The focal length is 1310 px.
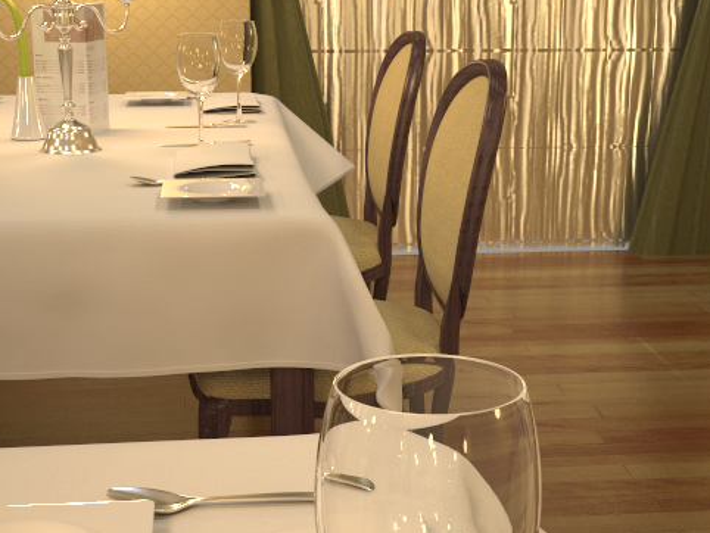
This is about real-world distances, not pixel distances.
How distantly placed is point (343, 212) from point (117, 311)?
3014mm

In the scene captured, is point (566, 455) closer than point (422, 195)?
No

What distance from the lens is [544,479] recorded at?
2.91 m

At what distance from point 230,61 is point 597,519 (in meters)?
1.29

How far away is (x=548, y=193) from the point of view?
5.14m

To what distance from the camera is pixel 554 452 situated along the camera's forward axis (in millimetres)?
3064

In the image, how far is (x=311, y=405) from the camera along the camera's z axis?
207 cm

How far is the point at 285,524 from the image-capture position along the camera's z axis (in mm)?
901

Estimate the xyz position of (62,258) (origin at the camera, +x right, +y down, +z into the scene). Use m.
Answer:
(-0.43, -0.01, 1.94)

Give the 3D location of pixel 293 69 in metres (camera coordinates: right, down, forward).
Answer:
(-0.22, -0.71, 4.77)

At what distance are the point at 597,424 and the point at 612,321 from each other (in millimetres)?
964

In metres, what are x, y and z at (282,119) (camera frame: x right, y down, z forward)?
(-0.18, -0.35, 3.18)

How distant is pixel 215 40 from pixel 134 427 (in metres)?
1.13

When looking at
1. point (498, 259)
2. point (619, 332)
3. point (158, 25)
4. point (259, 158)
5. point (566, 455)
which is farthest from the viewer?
point (498, 259)

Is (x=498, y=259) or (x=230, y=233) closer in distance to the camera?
(x=230, y=233)

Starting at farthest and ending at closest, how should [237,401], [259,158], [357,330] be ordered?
[259,158] → [237,401] → [357,330]

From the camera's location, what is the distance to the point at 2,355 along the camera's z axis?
196cm

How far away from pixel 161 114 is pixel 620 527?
145cm

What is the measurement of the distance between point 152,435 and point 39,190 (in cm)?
114

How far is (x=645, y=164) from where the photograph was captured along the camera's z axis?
5.16 meters

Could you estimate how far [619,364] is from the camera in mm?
3728

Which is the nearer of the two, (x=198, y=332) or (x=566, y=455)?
(x=198, y=332)

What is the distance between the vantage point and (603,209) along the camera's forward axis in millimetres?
5176
